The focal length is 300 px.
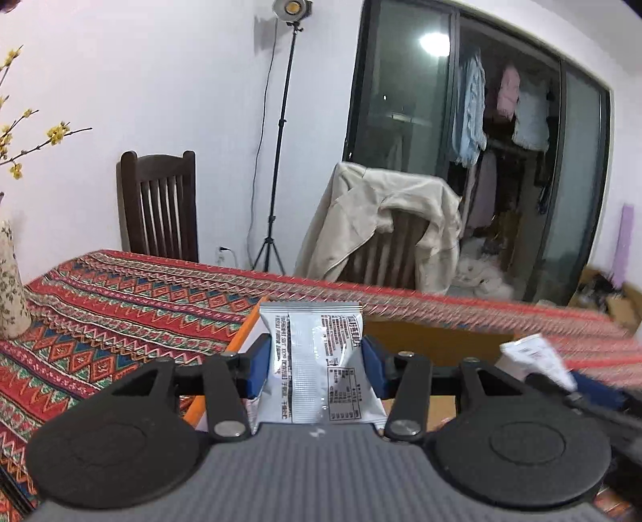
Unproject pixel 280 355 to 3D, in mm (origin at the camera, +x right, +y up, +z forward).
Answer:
(-19, -44, 143)

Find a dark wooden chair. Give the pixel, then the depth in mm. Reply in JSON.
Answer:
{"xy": [160, 209], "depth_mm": 820}

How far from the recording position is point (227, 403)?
0.071 meters

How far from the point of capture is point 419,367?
0.311 ft

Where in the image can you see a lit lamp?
(287, 8)

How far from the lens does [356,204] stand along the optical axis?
1.062m

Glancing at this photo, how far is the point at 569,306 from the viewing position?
1913mm

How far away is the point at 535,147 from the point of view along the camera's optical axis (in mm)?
2247

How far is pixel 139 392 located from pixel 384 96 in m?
2.054

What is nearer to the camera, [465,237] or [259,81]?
[259,81]

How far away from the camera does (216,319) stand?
1.339 ft

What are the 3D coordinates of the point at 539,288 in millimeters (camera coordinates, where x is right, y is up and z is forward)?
(1941, -182, 2117)

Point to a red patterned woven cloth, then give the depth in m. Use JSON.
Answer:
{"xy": [120, 304], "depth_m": 0.390}

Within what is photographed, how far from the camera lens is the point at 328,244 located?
107.3 cm

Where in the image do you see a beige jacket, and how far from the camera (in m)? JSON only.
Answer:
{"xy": [384, 217], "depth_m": 1.079}

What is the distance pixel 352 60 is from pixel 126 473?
6.566ft

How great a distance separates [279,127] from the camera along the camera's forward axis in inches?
61.04

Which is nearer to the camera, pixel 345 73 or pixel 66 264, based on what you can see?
pixel 66 264

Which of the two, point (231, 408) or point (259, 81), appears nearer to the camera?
point (231, 408)

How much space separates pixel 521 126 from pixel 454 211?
2.154m

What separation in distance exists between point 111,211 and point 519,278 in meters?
3.396
